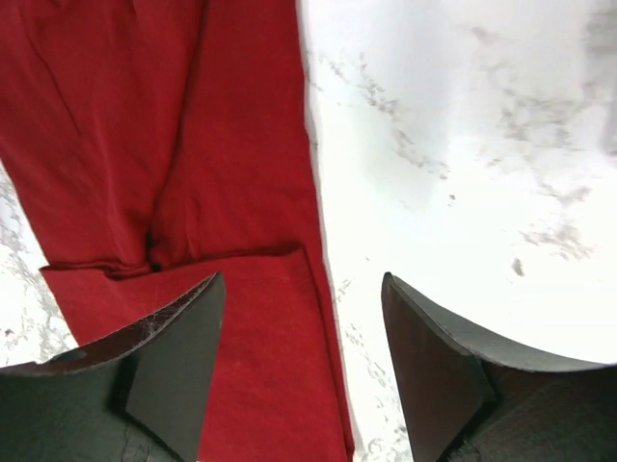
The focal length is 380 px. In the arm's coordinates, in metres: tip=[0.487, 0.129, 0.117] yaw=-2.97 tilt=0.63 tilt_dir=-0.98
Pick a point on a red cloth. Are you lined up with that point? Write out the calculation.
Red cloth: pixel (155, 143)
Spot straight below the gripper: (346, 222)
Error right in the image ≈ -0.120 m
Error up in the image ≈ 0.048 m
Image right, in the arm's axes = (cos(yaw), sin(yaw)) = (cos(-2.97), sin(-2.97)) = (-0.985, -0.171)
Image up, in the arm's axes = (-sin(yaw), cos(yaw)) = (0.171, -0.985)
Move = error right * image right + error up * image up = -0.120 * (-0.985, -0.171) + 0.048 * (0.171, -0.985) = (0.126, -0.027) m
New position = tip + move = (0.487, 0.129) + (0.126, -0.027) = (0.613, 0.102) m
Length of the move = sqrt(0.126^2 + (-0.027)^2) = 0.129 m
Lined up (within 0.02 m)? 0.129 >= 0.02, so no
